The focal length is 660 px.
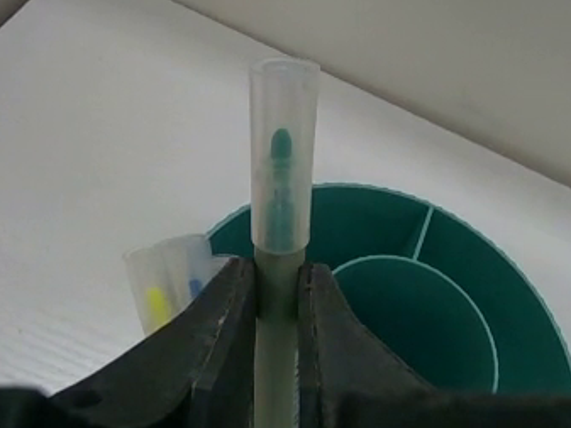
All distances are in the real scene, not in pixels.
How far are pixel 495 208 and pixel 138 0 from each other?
0.255 m

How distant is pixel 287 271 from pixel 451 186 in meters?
0.269

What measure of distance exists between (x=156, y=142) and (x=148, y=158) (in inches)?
0.44

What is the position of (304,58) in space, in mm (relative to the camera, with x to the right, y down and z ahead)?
(12, -97, 411)

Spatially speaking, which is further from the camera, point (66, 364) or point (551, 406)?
point (66, 364)

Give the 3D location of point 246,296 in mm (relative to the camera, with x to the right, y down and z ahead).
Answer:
(-7, 16, 125)

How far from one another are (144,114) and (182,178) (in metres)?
0.048

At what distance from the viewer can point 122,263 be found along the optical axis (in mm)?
323

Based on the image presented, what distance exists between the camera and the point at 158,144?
36.3cm

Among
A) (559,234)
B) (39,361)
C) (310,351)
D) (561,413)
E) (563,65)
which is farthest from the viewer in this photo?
(559,234)

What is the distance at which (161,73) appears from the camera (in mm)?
390

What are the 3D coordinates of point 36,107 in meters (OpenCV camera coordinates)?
(-0.135, -0.058, 0.361)

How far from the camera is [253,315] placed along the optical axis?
0.135 meters

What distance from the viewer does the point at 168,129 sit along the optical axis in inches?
14.57

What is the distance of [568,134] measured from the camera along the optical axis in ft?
1.235

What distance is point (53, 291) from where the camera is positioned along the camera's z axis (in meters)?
0.309

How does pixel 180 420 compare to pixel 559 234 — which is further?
pixel 559 234

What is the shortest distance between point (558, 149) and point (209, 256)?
0.865 feet

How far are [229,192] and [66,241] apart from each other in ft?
0.284

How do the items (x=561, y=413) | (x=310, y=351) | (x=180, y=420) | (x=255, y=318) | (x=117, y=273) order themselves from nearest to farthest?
1. (x=561, y=413)
2. (x=180, y=420)
3. (x=310, y=351)
4. (x=255, y=318)
5. (x=117, y=273)

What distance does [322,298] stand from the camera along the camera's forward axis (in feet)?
0.385

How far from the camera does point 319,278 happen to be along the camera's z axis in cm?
13.0

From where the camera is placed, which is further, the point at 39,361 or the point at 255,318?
the point at 39,361
